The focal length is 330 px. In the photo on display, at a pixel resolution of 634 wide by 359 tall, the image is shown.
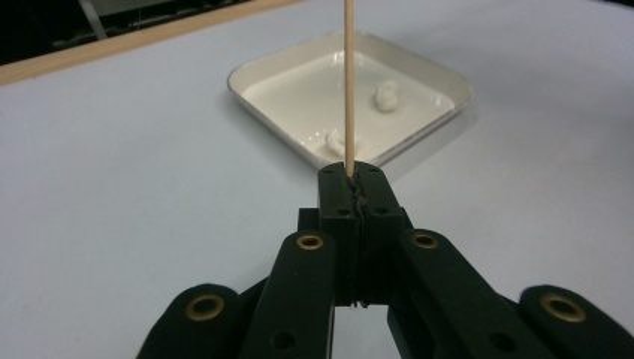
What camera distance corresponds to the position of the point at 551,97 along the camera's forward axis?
0.882 feet

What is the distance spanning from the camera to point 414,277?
0.063m

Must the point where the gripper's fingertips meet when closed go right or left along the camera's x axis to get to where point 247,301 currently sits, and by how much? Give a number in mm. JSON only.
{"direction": "left", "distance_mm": 23}

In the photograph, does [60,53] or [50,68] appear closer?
[50,68]

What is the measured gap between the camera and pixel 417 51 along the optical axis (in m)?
0.325

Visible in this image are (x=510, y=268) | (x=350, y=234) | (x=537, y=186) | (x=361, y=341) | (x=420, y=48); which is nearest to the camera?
(x=350, y=234)

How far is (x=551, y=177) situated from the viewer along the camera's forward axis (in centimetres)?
20.9

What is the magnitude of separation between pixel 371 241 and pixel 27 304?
17.7 cm

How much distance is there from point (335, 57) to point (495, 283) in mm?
239

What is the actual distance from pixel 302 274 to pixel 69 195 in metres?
0.207

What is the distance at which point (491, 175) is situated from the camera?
20.9cm

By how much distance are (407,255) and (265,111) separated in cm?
20.9

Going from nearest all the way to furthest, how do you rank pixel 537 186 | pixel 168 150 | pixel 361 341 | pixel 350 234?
pixel 350 234 < pixel 361 341 < pixel 537 186 < pixel 168 150

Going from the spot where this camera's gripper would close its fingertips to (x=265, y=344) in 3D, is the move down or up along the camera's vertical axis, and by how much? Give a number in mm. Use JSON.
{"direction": "down", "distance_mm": 17}

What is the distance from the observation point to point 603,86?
28.1 centimetres

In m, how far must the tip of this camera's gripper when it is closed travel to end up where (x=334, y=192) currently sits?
0.025

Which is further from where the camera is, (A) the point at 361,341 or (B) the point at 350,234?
(A) the point at 361,341

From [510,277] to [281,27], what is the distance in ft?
1.091

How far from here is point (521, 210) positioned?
0.191 metres

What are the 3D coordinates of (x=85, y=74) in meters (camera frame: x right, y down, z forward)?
(-0.216, -0.099, 0.301)

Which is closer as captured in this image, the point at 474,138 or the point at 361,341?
the point at 361,341

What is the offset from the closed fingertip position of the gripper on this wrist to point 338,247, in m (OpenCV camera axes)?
(-0.004, 0.009, -0.036)

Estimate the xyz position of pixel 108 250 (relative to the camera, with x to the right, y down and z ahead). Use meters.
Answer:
(-0.113, 0.038, 0.175)

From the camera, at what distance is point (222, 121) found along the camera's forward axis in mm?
251

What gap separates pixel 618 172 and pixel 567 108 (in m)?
0.072

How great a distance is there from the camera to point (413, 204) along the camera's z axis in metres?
0.194

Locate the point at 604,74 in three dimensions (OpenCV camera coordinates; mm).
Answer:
(262, -97, 294)
